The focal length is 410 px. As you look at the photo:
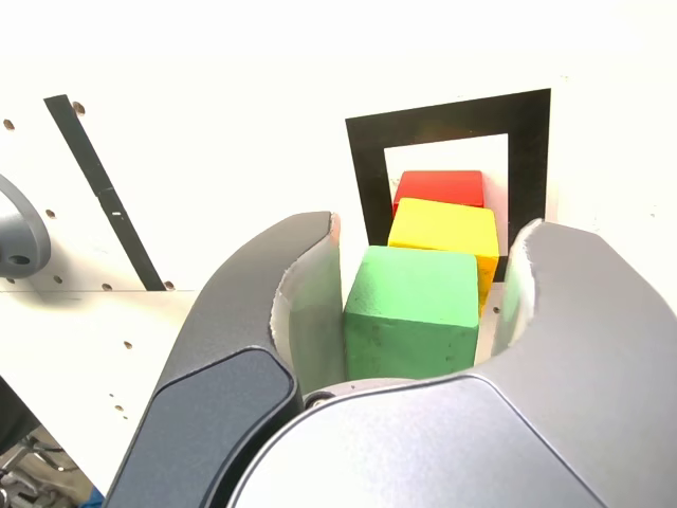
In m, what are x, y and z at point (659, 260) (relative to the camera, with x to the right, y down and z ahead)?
(0.169, 0.003, 0.213)

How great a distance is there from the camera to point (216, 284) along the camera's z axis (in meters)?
0.09

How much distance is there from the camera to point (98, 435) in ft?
1.64

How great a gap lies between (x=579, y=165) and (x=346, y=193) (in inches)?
4.69

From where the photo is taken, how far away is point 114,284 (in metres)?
0.34

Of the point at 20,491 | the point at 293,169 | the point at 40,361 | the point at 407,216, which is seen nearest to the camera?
the point at 407,216

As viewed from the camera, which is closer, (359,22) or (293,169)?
(359,22)

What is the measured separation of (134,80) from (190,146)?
47 millimetres

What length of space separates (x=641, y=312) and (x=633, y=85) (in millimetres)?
156

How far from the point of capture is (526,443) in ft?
0.17

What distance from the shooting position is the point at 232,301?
84 mm

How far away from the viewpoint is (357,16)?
190 millimetres

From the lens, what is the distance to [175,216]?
282 millimetres

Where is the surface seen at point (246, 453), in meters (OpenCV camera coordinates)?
(-0.013, 0.029, 0.060)

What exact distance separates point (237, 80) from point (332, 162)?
0.219 ft

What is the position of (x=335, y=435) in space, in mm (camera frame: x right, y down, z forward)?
(0, 24, 55)

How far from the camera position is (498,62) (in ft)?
0.61

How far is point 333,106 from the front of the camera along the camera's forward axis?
215mm

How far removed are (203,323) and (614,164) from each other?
0.666 ft

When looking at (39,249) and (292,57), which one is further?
(39,249)

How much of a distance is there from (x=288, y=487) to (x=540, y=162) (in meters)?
0.20

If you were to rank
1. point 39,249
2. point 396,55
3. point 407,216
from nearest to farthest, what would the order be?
point 407,216 → point 396,55 → point 39,249

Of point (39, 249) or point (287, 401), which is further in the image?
point (39, 249)
